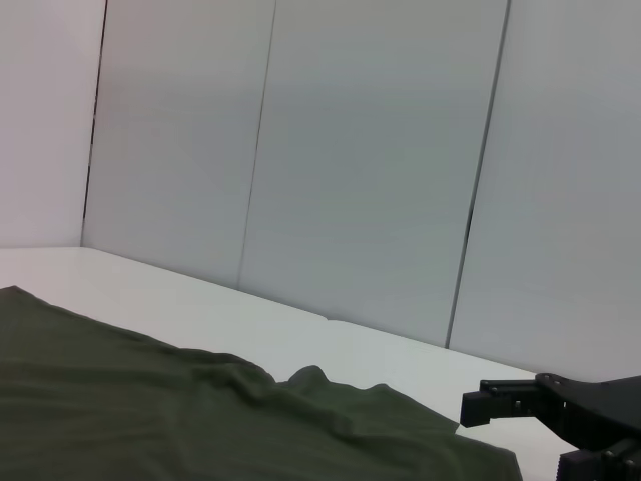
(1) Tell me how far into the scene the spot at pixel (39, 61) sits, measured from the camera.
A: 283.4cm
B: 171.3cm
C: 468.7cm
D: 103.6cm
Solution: D: 103.6cm
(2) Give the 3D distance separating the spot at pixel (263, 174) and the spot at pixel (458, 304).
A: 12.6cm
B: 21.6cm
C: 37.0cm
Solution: C: 37.0cm
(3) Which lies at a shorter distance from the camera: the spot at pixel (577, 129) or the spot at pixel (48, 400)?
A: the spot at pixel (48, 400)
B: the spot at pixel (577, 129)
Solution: A: the spot at pixel (48, 400)
